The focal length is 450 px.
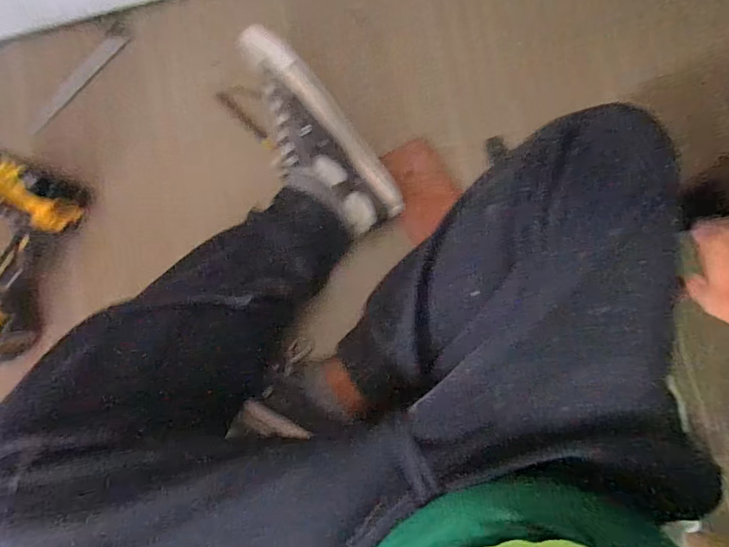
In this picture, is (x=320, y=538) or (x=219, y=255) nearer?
(x=320, y=538)

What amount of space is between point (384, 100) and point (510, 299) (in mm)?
343

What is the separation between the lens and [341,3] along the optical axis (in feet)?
2.13

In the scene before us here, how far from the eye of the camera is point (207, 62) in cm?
63.5

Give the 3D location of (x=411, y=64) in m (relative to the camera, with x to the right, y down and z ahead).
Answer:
(0.064, -0.293, 0.635)

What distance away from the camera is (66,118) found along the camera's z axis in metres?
0.62

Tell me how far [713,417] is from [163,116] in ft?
2.67

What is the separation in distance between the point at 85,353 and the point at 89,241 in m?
0.27

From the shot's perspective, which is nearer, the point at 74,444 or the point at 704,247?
the point at 74,444

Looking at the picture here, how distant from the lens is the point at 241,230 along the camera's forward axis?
52.3cm

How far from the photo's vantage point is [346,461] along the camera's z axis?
0.42 m

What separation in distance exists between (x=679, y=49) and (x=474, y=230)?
399mm

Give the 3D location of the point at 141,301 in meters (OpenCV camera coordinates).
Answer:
(-0.224, 0.028, 0.433)

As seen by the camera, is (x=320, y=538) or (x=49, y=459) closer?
(x=49, y=459)

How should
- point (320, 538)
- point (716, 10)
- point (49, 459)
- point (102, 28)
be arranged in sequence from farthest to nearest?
point (102, 28), point (716, 10), point (320, 538), point (49, 459)

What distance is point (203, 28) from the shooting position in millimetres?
645

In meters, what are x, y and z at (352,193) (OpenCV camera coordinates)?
(-0.015, -0.096, 0.536)

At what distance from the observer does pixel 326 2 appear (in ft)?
2.14

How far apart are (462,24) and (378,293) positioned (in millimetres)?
406

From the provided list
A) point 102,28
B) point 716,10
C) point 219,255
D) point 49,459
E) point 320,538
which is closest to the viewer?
point 49,459

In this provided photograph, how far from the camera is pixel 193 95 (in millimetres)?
629

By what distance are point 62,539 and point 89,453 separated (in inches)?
2.46

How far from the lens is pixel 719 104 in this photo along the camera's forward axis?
0.59 m
